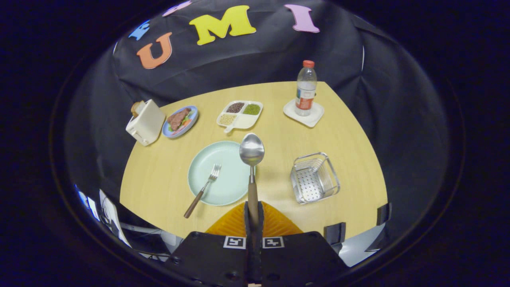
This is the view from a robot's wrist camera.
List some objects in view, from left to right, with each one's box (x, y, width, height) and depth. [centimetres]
1. blue oval plate: [162, 106, 36, 32], 51.1 cm
2. cooked meat: [169, 108, 22, 23], 49.4 cm
3. fork with brown handle: [184, 164, 38, 54], 34.6 cm
4. light green plate: [188, 141, 62, 65], 32.1 cm
5. white divided dish: [217, 100, 46, 33], 45.3 cm
6. white divided dish: [283, 99, 41, 29], 44.1 cm
7. metal wire basket: [290, 152, 50, 52], 29.9 cm
8. plastic bottle: [295, 60, 22, 56], 30.9 cm

